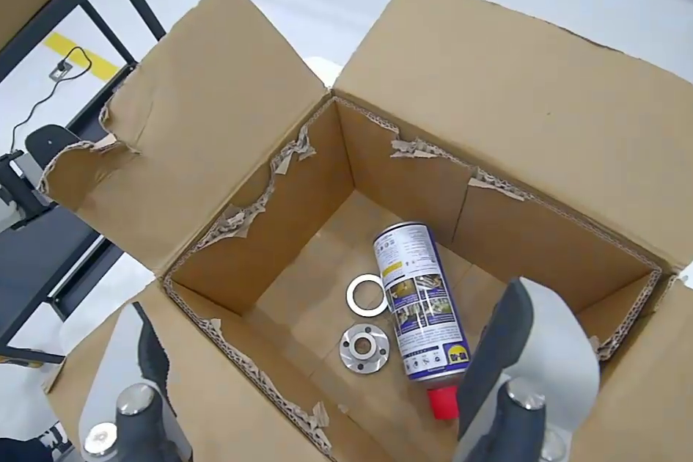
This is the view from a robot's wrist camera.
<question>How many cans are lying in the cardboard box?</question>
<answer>Just one.</answer>
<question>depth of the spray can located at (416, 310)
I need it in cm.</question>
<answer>33.8 centimeters, roughly.</answer>
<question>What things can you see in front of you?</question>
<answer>I can see an open cardboard box, a spray can with a red cap, a flat metal ring, a round metal flange with holes, and my two gripper fingers.</answer>
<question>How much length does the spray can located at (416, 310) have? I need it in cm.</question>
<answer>I'd put the spray can located at (416, 310) at 19.1 centimeters.</answer>
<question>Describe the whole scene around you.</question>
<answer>My gripper is positioned over an open, worn cardboard box with torn edges. Inside it lie a can and a couple of round metal parts. Beyond the box there is a pale floor, with some dark framework and a black cable off to the left.</answer>
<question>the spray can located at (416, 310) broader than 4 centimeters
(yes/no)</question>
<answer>Yes.</answer>
